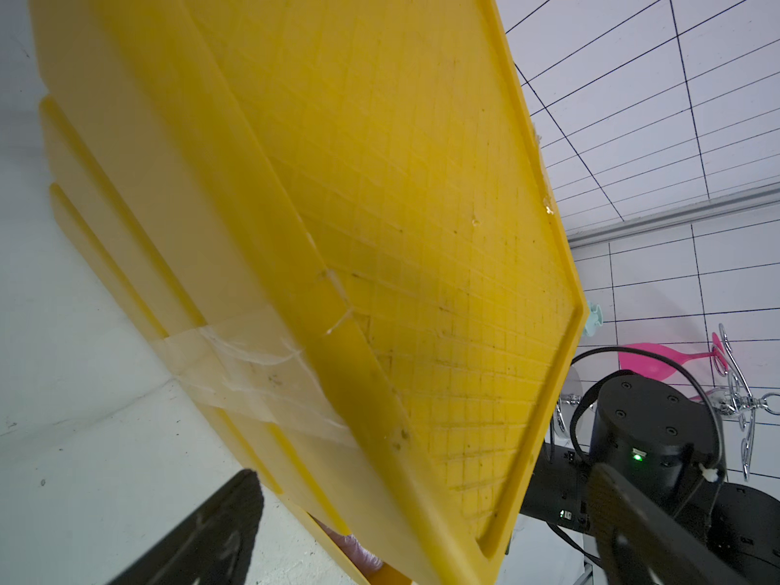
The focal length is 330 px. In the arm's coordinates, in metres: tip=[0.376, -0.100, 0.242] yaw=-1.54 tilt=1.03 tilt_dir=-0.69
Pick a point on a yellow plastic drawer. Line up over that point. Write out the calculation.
Yellow plastic drawer: pixel (320, 218)
Where the gripper would land: (351, 461)
Offset right in the image: about -0.034 m
Offset up in the image: about 0.067 m
Image right, in the arm's axes = (cos(yaw), sin(yaw)) = (cos(-1.54), sin(-1.54)) = (0.031, -1.000)
Image up, in the arm's axes = (-sin(yaw), cos(yaw)) = (1.000, 0.031)
Move = offset right * image right + offset up * image up = -0.034 * (0.031, -1.000) + 0.067 * (1.000, 0.031) = (0.066, 0.036) m
New position = tip + move = (0.376, -0.100) + (0.066, 0.036) = (0.442, -0.064) m
Length of the move = sqrt(0.066^2 + 0.036^2) = 0.075 m
Already lined up (within 0.02 m)? 0.075 >= 0.02, so no
